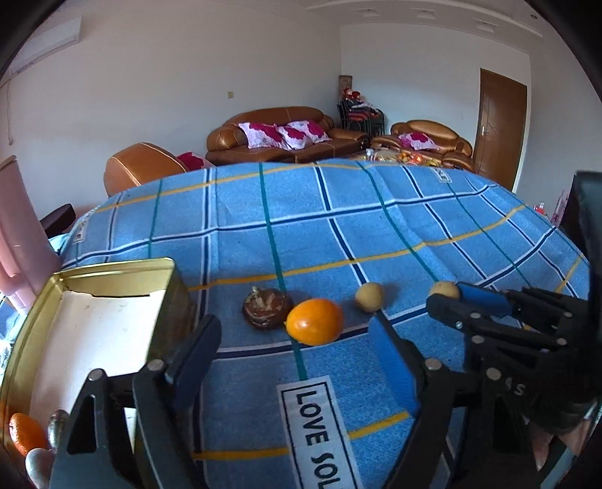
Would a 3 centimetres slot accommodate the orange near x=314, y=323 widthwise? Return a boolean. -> false
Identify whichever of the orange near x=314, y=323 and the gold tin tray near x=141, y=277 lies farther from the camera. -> the gold tin tray
